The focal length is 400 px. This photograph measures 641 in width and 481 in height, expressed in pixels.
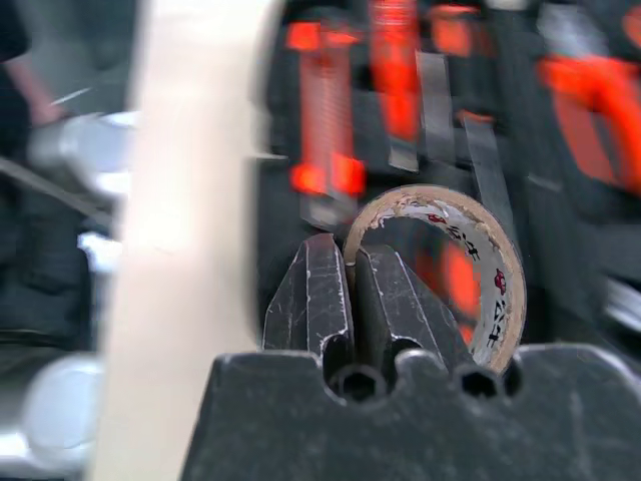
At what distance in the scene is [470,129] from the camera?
0.722 ft

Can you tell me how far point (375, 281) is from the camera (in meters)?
0.074

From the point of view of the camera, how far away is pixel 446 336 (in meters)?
0.063

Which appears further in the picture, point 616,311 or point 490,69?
point 490,69

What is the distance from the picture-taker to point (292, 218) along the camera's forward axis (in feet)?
0.654

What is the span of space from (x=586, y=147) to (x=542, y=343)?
11.3cm

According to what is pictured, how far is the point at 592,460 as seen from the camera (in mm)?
42

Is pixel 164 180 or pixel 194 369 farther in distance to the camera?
pixel 164 180

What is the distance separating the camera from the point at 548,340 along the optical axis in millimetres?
175

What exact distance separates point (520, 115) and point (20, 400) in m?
0.373

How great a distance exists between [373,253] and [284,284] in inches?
0.79

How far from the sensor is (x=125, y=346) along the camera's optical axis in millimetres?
199

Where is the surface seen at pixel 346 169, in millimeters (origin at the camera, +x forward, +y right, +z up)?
(214, 15, 38)

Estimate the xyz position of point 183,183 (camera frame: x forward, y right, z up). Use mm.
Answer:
(235, -79, 34)

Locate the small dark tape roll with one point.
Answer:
(455, 257)

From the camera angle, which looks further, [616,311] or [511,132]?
[511,132]

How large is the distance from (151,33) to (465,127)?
0.749 ft

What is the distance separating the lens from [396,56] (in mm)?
244
